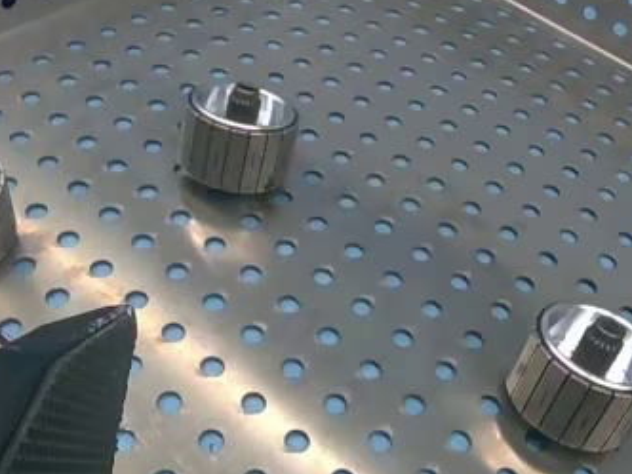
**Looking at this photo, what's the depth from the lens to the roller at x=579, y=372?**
0.199 m or so.

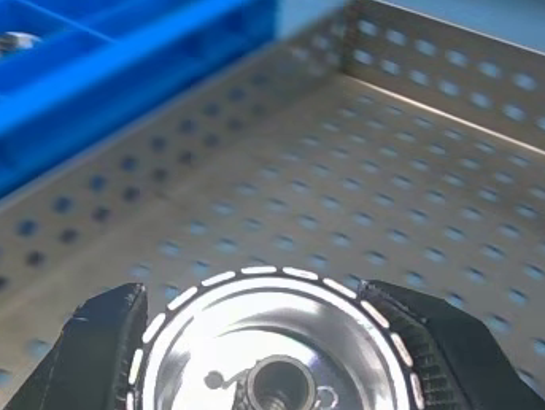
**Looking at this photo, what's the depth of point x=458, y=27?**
0.300 m or so.

